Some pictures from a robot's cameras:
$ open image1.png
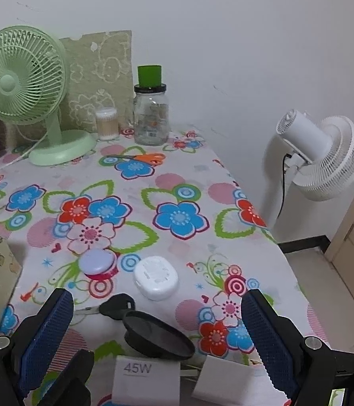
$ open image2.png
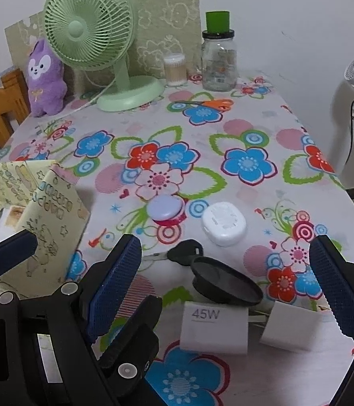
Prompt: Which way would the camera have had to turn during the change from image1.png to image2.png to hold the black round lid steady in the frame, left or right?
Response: right

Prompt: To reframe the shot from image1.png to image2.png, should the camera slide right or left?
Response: left

